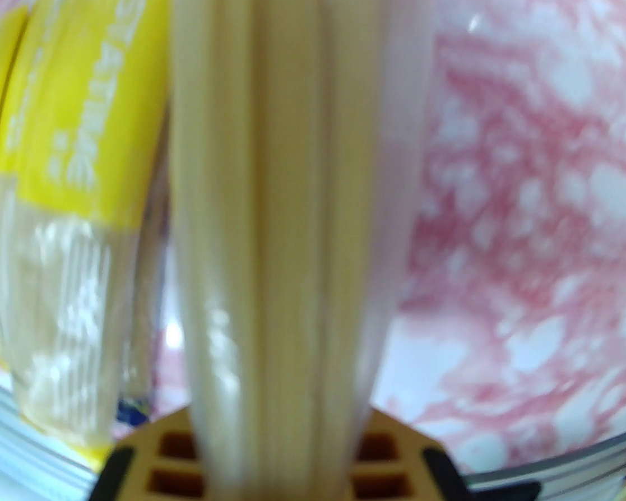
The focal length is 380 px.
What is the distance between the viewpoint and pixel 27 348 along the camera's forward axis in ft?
0.500

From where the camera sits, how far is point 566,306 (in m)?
0.208

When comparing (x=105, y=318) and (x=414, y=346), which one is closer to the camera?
(x=105, y=318)

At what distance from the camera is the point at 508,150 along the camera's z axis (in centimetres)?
19.6

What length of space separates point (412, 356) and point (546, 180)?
139mm

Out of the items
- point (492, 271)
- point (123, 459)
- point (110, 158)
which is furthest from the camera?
point (492, 271)

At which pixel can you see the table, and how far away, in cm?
[535,183], 19.8 cm

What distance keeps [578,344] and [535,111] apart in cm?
16.7

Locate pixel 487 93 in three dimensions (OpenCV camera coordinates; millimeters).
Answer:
(107, -92, 192)

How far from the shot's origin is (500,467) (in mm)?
224

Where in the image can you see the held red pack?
(277, 183)

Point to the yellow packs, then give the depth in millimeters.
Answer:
(57, 128), 143 millimeters

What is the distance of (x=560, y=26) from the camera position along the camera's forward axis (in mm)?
184

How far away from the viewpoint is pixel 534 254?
0.203 metres

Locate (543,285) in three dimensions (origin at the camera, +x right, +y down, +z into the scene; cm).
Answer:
(15.1, 2.4, 20.6)

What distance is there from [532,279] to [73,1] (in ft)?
1.109

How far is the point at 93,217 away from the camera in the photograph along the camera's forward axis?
0.474ft

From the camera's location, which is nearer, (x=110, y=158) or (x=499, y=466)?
(x=110, y=158)

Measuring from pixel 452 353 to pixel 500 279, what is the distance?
0.175ft

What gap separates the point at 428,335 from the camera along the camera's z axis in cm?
20.9
